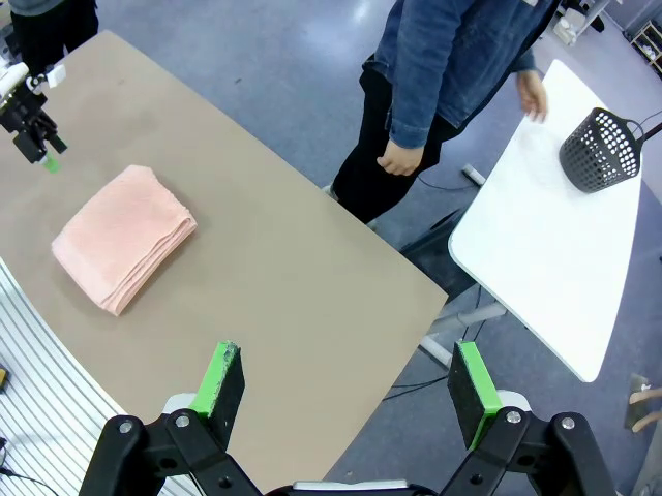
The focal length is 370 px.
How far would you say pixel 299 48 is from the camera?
2.04m

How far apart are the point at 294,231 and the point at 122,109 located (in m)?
0.52

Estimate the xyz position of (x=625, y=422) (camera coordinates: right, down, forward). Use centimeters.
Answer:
(196.1, 111.7, 175.7)

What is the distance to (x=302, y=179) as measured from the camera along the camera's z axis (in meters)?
0.79

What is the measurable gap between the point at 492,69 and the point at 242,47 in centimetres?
179.5

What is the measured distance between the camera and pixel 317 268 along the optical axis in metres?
0.73

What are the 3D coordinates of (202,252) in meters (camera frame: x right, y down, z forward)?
(-0.251, -0.005, 0.694)

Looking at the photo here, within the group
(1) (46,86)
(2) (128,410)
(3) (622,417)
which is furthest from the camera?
(3) (622,417)

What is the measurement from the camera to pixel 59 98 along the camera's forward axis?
71.9 cm

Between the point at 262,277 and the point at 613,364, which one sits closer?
the point at 262,277

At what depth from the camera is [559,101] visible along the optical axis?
1.14 metres

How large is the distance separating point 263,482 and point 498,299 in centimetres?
65.0

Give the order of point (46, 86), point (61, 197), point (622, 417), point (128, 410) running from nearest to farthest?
point (128, 410), point (61, 197), point (46, 86), point (622, 417)

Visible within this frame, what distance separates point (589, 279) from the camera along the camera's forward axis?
910 mm

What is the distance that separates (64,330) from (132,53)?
722mm

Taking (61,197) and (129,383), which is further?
(61,197)

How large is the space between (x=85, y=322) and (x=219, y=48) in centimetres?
191.0

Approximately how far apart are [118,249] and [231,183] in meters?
0.27

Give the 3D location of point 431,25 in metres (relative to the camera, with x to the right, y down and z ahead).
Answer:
(0.176, -0.405, 0.556)

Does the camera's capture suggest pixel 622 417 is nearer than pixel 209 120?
No

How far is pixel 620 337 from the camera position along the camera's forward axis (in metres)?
1.92

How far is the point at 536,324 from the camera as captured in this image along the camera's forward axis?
822 mm

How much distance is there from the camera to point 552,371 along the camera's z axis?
5.711 feet
